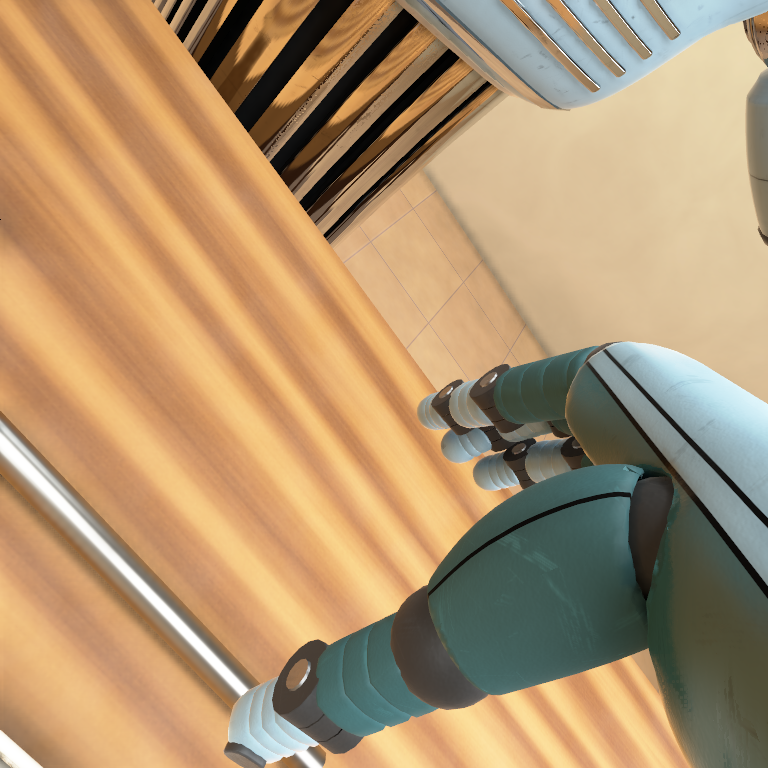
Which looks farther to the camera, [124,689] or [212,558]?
[212,558]

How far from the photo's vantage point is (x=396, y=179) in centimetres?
52.9

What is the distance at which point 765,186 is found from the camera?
0.48 meters

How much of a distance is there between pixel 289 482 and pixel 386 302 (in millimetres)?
1389

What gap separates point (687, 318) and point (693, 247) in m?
0.25

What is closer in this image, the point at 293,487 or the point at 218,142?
the point at 293,487

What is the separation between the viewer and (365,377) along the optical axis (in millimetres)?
397

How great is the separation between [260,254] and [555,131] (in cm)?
170.0

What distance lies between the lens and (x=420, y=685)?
0.290 feet

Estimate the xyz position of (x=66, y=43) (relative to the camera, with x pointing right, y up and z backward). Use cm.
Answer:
(-17.6, 18.9, -32.2)

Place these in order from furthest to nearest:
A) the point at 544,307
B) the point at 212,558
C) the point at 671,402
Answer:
the point at 544,307 → the point at 212,558 → the point at 671,402

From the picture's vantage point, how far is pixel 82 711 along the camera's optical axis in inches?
9.01

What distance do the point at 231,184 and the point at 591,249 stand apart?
5.865 ft

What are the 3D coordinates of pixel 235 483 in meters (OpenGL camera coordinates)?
(-0.078, -0.052, -0.305)

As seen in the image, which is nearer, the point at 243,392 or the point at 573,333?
the point at 243,392

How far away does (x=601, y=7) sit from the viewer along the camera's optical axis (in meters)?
0.34

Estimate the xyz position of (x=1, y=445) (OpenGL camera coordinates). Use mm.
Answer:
(-149, -24, -226)

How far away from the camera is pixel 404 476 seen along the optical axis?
0.39 m

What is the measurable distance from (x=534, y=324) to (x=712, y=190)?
72.1 cm

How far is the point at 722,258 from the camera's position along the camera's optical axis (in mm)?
1773

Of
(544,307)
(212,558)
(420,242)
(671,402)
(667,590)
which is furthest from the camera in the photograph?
(544,307)

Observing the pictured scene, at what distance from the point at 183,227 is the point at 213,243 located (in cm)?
1.9

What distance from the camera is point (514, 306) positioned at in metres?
2.19
